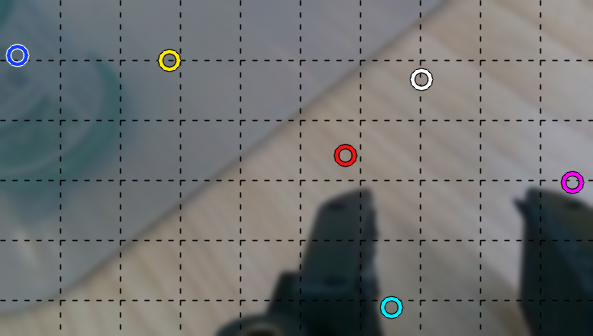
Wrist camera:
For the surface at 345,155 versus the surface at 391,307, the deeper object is the surface at 345,155.
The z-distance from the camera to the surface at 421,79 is 13.9 cm.
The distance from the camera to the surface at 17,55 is 12.1 cm.
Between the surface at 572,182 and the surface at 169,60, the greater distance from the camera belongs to the surface at 169,60.
